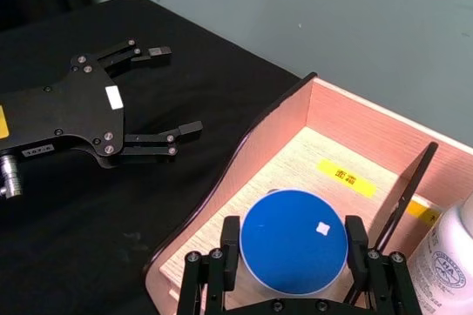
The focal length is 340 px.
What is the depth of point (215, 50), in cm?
56.7
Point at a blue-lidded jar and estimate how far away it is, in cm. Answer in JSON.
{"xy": [292, 243], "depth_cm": 14.9}
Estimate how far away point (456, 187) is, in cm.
25.5
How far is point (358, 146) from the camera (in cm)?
29.3
